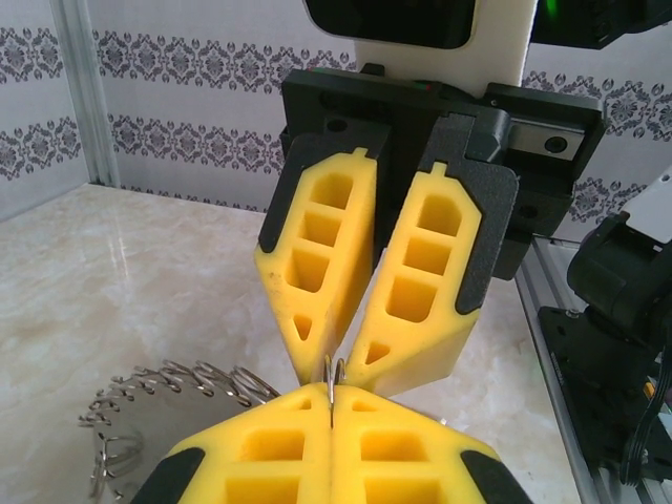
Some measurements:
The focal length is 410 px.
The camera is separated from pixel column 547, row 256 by 59.8 centimetres.
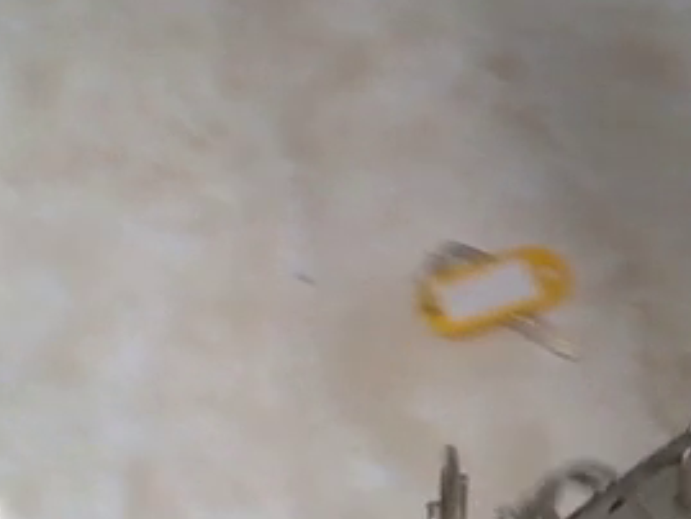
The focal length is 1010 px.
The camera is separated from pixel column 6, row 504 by 28.5 centimetres.
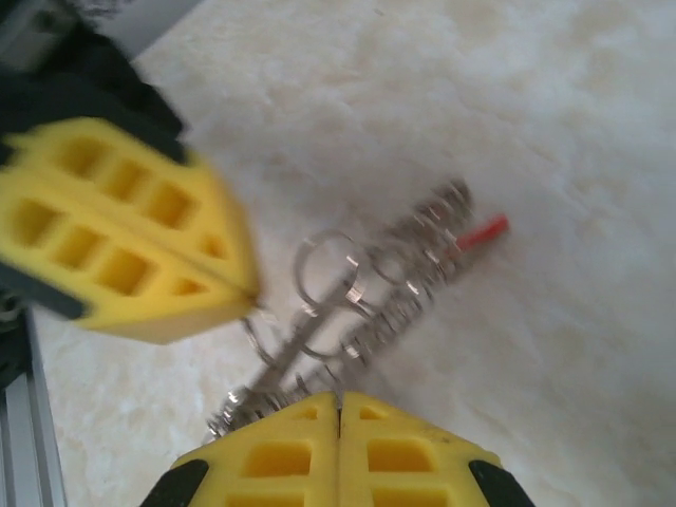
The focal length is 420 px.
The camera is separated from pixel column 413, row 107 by 32.1 centimetres.
